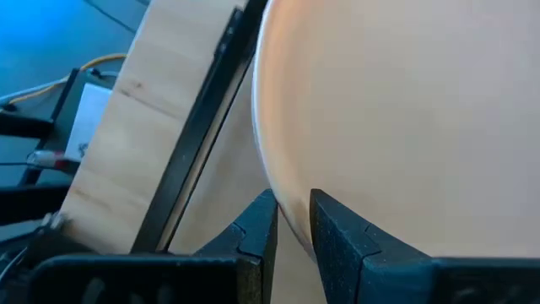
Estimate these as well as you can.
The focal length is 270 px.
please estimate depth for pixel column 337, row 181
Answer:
Its depth is about 13.1cm.
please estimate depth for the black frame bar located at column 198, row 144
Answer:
Its depth is about 30.8cm.
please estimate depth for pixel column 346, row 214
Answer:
Its depth is about 8.1cm.
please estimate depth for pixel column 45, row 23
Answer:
Its depth is about 127.4cm.
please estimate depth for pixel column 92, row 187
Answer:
Its depth is about 33.7cm.
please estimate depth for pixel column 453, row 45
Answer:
Its depth is about 14.4cm.
